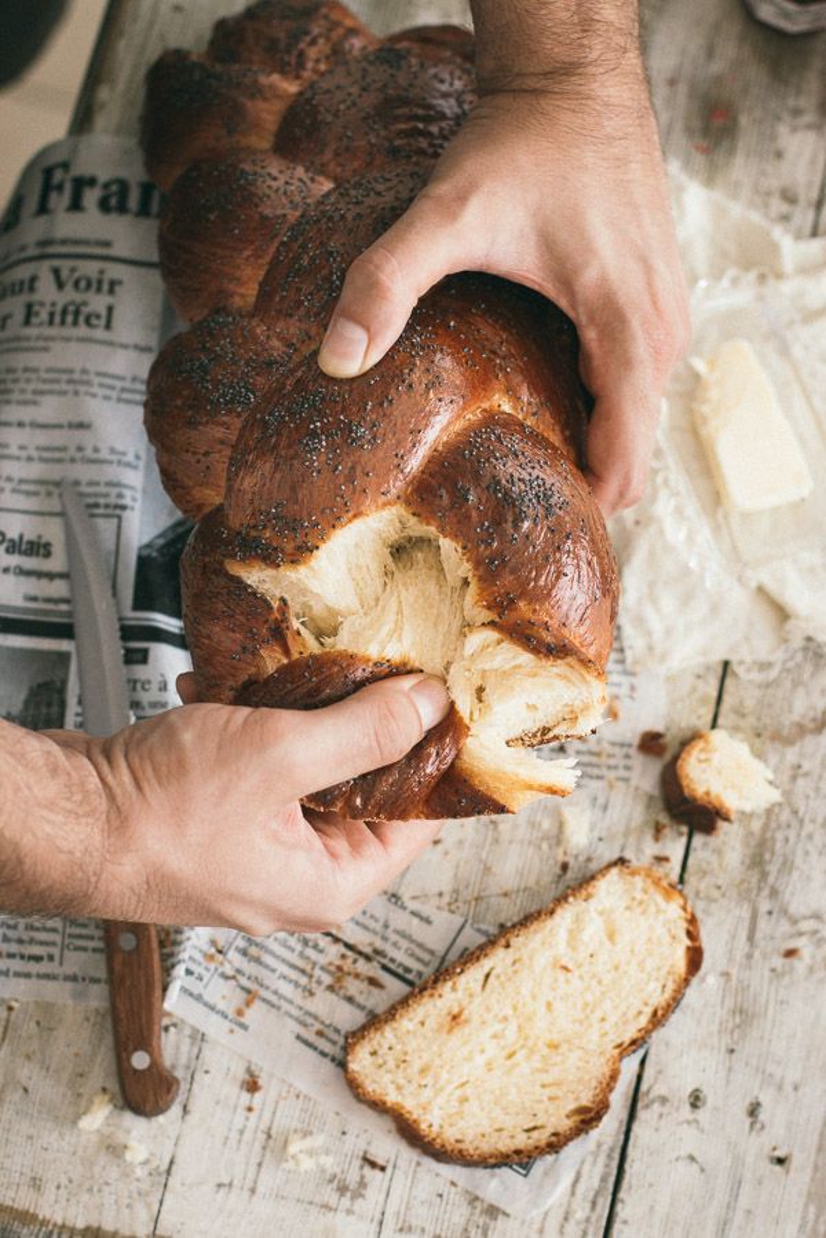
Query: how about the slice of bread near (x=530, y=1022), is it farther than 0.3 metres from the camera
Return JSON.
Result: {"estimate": true}
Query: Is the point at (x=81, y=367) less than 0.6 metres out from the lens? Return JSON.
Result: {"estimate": false}
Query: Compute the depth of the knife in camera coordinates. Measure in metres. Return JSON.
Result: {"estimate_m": 0.694}
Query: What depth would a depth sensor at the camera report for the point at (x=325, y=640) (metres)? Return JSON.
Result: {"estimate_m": 0.599}
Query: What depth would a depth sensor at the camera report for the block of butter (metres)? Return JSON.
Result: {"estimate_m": 0.737}
